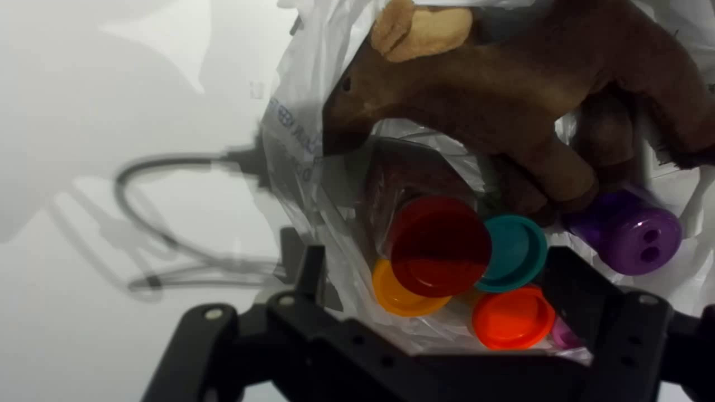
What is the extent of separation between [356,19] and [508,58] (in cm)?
7.4

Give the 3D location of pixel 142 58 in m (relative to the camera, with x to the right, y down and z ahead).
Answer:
(-0.122, -0.082, 0.231)

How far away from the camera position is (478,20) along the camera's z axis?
7.82 inches

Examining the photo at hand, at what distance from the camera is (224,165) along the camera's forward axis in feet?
0.851

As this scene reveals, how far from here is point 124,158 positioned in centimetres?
25.3

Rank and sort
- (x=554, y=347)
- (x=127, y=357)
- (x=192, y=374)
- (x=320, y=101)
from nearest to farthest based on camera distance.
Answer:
(x=192, y=374) → (x=320, y=101) → (x=554, y=347) → (x=127, y=357)

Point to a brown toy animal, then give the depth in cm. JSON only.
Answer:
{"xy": [491, 84], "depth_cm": 19.2}

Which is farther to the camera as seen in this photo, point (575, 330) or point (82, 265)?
point (82, 265)

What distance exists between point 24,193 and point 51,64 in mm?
86

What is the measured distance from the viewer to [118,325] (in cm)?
30.3

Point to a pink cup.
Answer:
(565, 336)

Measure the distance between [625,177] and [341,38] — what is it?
0.635 feet

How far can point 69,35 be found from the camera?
0.224 metres

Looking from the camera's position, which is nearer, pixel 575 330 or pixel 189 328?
pixel 189 328

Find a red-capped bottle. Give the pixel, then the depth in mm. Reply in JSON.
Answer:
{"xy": [441, 248], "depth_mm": 168}

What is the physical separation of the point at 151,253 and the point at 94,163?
0.068 metres

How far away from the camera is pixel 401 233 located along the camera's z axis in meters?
0.164

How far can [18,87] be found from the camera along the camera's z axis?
0.233 meters

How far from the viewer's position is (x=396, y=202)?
0.597ft

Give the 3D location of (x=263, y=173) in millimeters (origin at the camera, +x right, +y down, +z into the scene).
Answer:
(-61, -20, 263)
